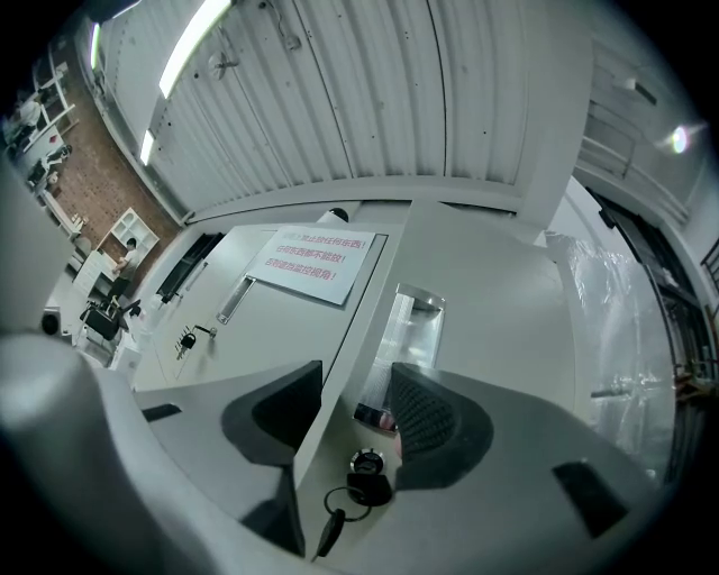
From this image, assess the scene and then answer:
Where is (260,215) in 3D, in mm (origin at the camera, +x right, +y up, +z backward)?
(-1180, 825, -1816)

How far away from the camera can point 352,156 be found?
114.5 cm

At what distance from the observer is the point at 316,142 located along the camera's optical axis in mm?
1117

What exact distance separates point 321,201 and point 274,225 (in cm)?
112.5

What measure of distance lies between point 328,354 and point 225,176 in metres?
2.774

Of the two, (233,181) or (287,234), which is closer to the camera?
(287,234)

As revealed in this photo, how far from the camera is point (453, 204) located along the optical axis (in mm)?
986

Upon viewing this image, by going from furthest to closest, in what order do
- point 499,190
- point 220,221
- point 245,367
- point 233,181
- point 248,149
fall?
point 220,221 > point 233,181 > point 248,149 > point 499,190 > point 245,367

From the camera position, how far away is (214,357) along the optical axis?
21.5 cm

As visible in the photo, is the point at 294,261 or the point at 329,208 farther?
the point at 329,208

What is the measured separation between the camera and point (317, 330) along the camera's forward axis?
0.704ft

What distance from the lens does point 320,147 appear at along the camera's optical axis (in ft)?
3.787

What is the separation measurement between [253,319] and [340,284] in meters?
0.152

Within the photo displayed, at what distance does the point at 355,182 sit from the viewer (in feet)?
4.131

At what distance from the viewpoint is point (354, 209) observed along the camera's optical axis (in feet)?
4.024

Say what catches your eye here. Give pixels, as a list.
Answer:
- lock (362, 462)
- recessed handle (412, 329)

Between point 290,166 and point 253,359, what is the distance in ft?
5.849

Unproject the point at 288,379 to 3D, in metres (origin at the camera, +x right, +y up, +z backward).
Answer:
(-0.032, -0.044, -0.069)
